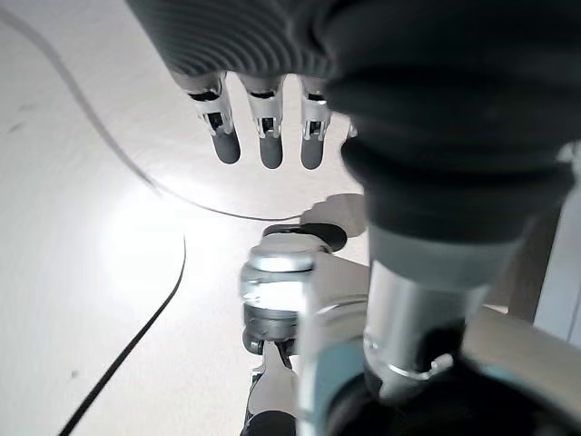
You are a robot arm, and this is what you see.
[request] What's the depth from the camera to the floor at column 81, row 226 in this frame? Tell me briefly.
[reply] Estimated at 0.649 meters.
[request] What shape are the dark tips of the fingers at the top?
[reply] rounded
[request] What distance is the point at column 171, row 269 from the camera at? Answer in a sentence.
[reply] It's roughly 0.654 meters from the lens.
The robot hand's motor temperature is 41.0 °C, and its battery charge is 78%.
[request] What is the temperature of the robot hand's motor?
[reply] 41.0 °C
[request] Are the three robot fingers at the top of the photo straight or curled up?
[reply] straight
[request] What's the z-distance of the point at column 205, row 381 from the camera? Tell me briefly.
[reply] Close to 0.691 meters.
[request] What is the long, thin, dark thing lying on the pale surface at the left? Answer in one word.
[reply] cable
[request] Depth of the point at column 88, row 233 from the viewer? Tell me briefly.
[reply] Around 0.650 meters.
